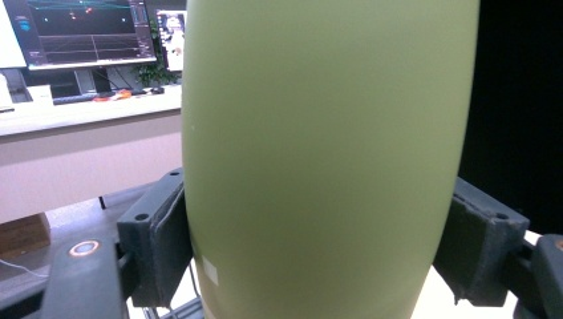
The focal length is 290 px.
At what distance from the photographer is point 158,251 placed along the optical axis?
7.0 centimetres

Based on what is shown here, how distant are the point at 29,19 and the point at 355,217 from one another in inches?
73.80

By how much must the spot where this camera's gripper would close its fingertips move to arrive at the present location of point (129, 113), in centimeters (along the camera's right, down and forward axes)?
(-69.5, -21.5, 118.1)

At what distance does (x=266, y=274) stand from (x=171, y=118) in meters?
1.498

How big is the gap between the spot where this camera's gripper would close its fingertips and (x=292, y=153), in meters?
0.062

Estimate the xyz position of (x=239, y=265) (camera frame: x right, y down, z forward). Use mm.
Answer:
(-9, 24, 65)

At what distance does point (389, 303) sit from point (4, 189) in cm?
157.7

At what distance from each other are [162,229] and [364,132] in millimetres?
54

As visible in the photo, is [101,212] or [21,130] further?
[101,212]

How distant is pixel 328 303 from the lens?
6.4 cm

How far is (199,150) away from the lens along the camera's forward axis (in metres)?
0.062

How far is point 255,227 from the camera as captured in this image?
6.0 centimetres

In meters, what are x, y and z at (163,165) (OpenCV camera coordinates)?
(-0.610, 0.030, 1.496)

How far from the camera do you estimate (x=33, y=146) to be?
3.794ft

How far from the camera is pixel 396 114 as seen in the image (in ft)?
0.168

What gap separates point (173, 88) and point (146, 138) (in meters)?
0.384

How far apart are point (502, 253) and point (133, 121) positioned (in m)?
1.486

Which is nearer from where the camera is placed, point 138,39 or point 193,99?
point 193,99

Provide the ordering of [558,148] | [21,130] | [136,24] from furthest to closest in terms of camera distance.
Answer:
[136,24], [21,130], [558,148]

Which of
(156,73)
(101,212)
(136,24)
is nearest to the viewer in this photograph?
(136,24)

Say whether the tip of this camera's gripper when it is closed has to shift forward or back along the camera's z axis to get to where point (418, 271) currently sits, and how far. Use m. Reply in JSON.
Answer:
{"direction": "back", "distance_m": 0.045}

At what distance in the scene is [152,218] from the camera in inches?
2.75

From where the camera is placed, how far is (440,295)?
323 mm

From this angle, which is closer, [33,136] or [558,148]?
[558,148]

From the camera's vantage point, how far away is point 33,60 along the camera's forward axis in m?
1.391

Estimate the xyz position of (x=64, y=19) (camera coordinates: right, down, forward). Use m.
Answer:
(-1.072, -0.693, 1.412)

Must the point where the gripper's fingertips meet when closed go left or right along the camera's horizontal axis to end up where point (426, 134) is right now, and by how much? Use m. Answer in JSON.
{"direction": "right", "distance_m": 0.018}
